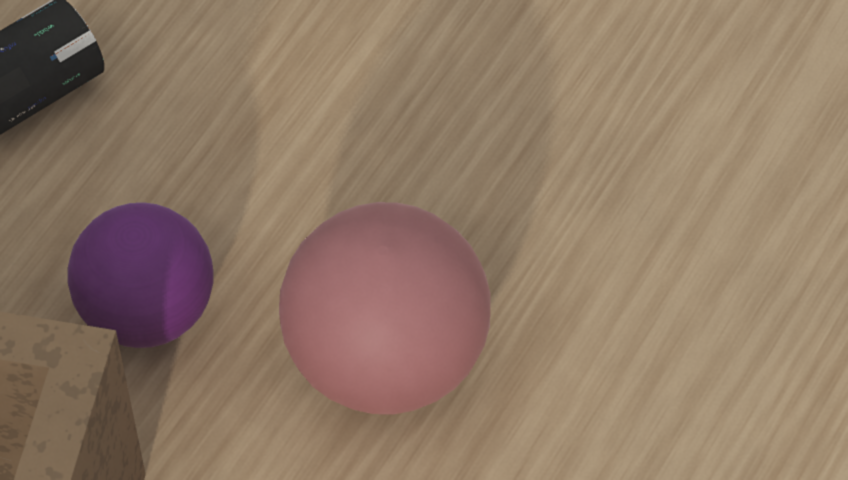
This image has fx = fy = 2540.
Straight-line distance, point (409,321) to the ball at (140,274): 3.0 inches.
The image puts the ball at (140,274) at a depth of 26.6 inches.
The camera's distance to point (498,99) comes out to 29.6 inches.
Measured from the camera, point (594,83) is 29.7 inches away.
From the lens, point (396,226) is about 26.0 inches away.
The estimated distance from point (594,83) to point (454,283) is 4.7 inches.
